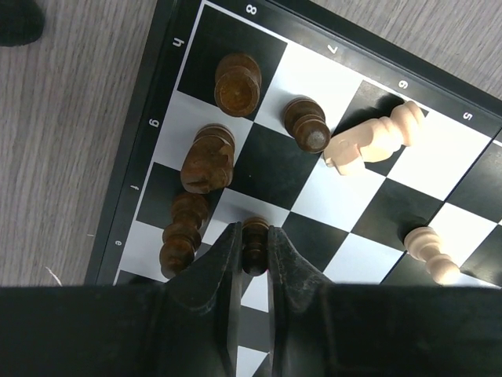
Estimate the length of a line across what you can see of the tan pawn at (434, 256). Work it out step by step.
Physical span ≈ 2.7 cm
Edge pixels: (411, 232), (456, 278)
Span in pixels = √((456 - 411)² + (278 - 232)²) = 64 px
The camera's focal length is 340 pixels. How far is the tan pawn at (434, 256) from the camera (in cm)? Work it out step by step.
Distance = focal length · physical span / span in pixels = 340 · 2.7 / 64 = 14.3 cm
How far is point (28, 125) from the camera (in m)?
0.149
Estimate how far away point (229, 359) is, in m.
0.109
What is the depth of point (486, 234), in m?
0.165
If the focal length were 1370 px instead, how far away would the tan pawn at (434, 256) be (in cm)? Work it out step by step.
Distance = focal length · physical span / span in pixels = 1370 · 2.7 / 64 = 57.8 cm
